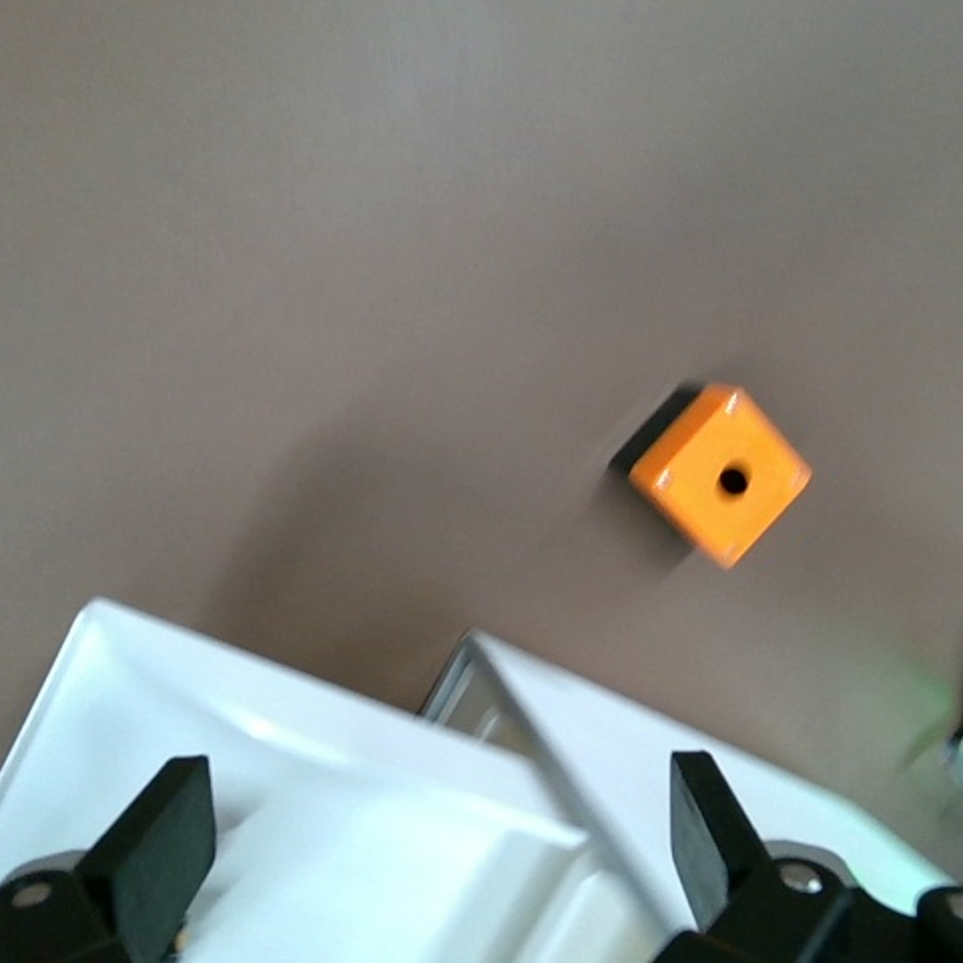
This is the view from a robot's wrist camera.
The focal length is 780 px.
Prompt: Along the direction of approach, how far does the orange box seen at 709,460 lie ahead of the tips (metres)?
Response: 0.284 metres.

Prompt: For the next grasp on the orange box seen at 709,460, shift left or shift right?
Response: Right.

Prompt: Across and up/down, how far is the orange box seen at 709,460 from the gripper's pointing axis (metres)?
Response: Right 0.137 metres, up 0.041 metres.

